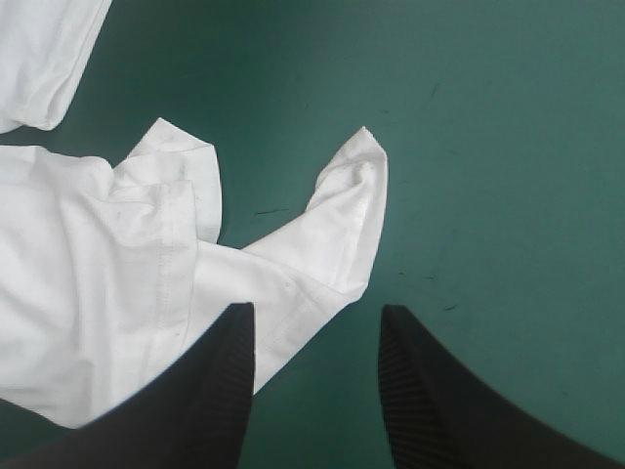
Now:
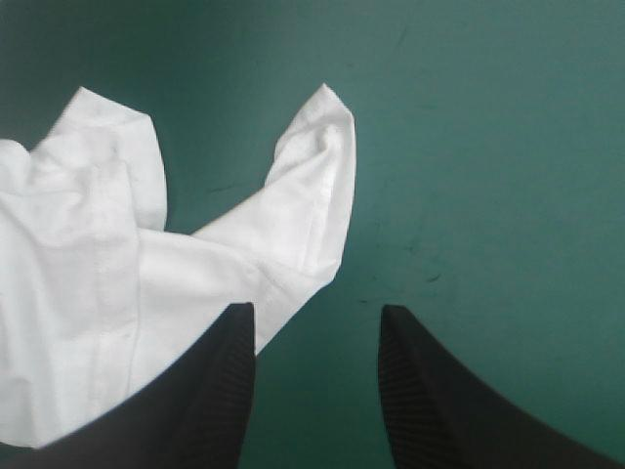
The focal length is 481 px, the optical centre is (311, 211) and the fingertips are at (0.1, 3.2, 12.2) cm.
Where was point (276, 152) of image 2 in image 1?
[317, 183]
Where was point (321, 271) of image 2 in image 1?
[350, 290]
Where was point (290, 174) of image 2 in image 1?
[328, 202]
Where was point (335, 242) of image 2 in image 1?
[363, 266]
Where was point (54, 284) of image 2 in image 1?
[123, 281]
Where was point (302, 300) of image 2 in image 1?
[331, 313]
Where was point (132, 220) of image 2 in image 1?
[193, 231]
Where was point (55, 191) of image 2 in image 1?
[132, 201]
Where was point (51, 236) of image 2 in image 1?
[127, 238]
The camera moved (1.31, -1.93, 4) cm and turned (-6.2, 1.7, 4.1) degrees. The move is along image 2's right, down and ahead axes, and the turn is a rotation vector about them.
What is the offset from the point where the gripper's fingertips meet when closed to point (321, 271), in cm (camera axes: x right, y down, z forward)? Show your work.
Match in image 1: (350, 290)
Lens distortion: small
Corrected for the turn = (350, 290) rotated by (6.2, -1.7, -4.1) degrees = (339, 235)
Disparity in y = 235 - 271 = -36 px
Pixels from centre = 235 - 211 = 24 px
Depth = (focal length * move down - pixels from centre * move ahead) / disparity = (481 * (-1.93) - 24 * 4) / (-36) = (-928.33 - 96) / (-36) = -1024.33 / (-36) = 28.5 cm
Right of the camera = (x - centre x) * depth / focal length = (321 - 311) * 28.5 / 481 = 0.6 cm
Down from the camera = (y - centre y) * depth / focal length = (271 - 211) * 28.5 / 481 = 3.6 cm
Offset = (right, down, depth) - fingertips = (0.6, 3.6, 28.5) - (0.1, 3.2, 12.2) = (0.5, 0.4, 16.3) cm
Between the fingers? no
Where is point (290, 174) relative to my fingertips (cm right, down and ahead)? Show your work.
Match in image 1: (328, 202)
Lens distortion: small
Corrected for the turn = (328, 202) rotated by (6.2, -1.7, -4.1) degrees = (311, 149)
Disparity in y = 149 - 174 = -25 px
Pixels from centre = 149 - 211 = -62 px
Depth = (focal length * move down - pixels from centre * move ahead) / disparity = (481 * (-1.93) - (-62) * 4) / (-25) = (-928.33 - (-248)) / (-25) = -680.33 / (-25) = 27.2 cm
Right of the camera = (x - centre x) * depth / focal length = (290 - 311) * 27.2 / 481 = -1.2 cm
Down from the camera = (y - centre y) * depth / focal length = (174 - 211) * 27.2 / 481 = -2.1 cm
Offset = (right, down, depth) - fingertips = (-1.2, -2.1, 27.2) - (0.1, 3.2, 12.2) = (-1.3, -5.3, 15.0) cm
Between the fingers? no
